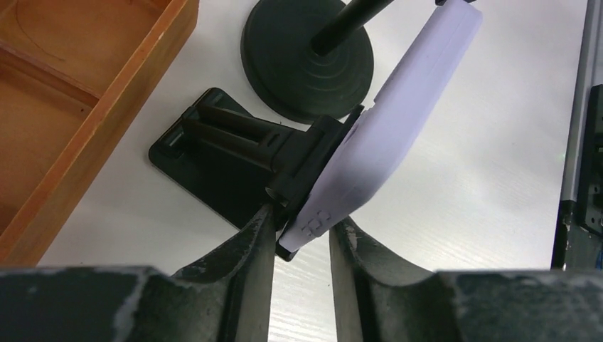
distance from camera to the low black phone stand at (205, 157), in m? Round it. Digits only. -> 0.21
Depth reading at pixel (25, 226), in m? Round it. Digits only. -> 0.14
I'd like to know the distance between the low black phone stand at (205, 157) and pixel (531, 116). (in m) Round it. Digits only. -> 0.37
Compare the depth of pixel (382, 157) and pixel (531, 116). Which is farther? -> pixel (531, 116)
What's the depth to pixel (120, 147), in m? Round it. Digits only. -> 0.19
